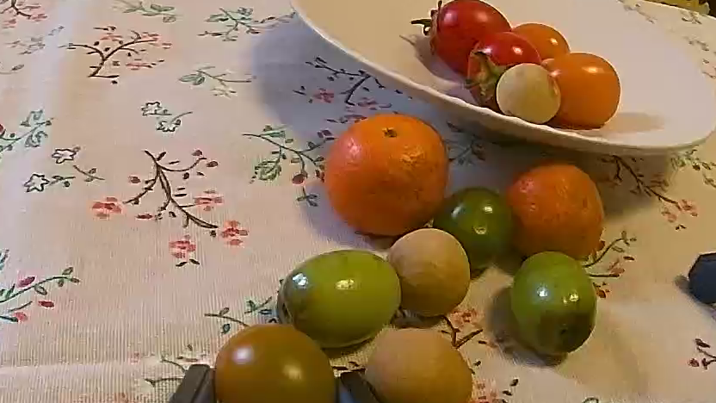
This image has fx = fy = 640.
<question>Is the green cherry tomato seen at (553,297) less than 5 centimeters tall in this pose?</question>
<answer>Yes.</answer>
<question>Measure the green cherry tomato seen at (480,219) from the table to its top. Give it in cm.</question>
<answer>2.0 centimeters.</answer>
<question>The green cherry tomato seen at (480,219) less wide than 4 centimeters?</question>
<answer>Yes.</answer>
